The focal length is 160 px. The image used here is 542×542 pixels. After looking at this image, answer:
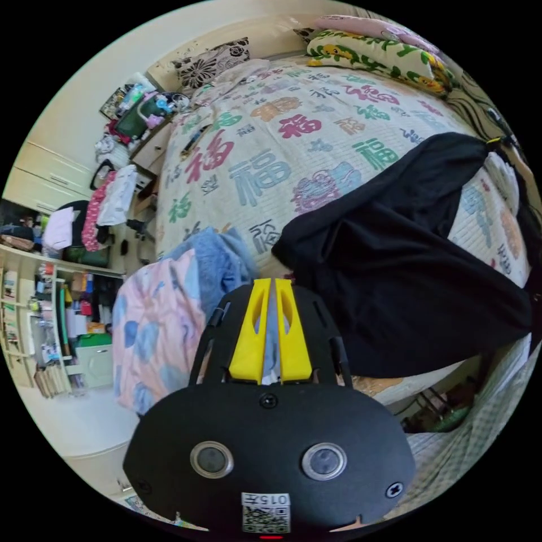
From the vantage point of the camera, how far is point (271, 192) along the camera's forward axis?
30.8cm

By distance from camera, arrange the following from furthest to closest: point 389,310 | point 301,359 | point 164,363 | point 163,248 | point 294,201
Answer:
point 163,248 → point 294,201 → point 389,310 → point 164,363 → point 301,359

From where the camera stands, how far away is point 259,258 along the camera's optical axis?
29.7cm

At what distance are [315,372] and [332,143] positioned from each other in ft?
1.42

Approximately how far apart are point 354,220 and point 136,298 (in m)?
0.39

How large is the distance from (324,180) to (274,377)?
0.38 meters

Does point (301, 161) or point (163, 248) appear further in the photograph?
point (163, 248)

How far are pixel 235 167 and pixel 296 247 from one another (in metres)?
0.29

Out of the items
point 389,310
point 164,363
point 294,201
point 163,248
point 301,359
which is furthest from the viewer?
point 163,248

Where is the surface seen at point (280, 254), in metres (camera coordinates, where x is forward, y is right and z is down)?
(0.279, 0.012, -0.040)

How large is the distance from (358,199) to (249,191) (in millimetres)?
231

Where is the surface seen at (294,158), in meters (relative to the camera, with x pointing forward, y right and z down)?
(0.301, 0.048, -0.269)

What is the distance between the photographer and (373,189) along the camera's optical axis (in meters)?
0.23

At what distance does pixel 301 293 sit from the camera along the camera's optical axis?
0.10 m

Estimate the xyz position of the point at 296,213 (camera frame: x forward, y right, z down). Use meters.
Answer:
(0.285, 0.043, -0.121)

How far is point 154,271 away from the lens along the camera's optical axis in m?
0.18

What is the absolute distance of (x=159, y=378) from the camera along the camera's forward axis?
14.7 centimetres

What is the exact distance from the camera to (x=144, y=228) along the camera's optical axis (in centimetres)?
102.5

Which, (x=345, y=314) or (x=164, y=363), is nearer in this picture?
(x=164, y=363)

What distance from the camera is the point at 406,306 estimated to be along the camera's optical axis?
194mm

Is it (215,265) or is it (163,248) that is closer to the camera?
(215,265)

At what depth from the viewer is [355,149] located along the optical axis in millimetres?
258

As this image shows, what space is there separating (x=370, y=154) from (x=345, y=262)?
26.5 centimetres
